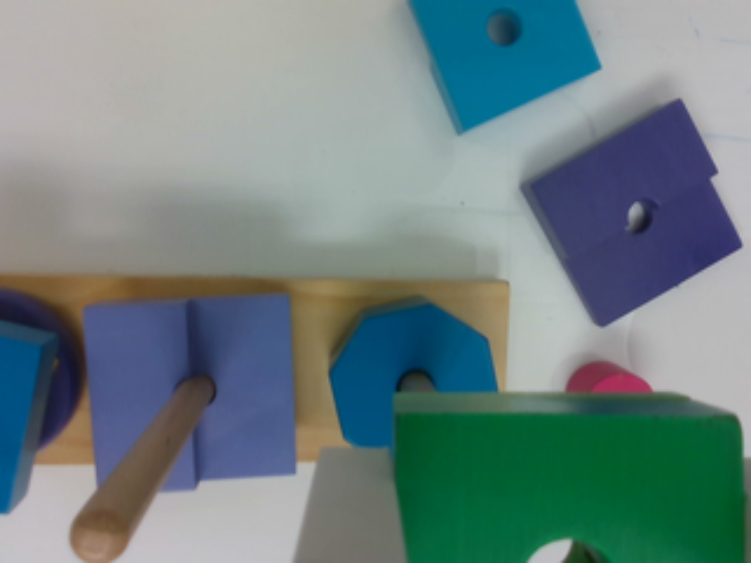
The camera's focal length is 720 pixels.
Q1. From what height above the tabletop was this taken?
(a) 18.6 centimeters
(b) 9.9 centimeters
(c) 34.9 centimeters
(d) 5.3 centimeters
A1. (c)

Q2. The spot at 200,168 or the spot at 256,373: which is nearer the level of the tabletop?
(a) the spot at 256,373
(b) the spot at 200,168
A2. (b)

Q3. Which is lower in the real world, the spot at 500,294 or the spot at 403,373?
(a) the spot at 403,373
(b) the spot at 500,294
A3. (b)

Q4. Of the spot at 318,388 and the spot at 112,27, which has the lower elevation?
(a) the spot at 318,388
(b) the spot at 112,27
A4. (b)

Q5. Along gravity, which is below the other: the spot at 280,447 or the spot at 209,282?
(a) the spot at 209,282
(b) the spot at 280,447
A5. (a)

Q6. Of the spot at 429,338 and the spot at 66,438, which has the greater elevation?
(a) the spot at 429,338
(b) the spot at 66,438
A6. (a)

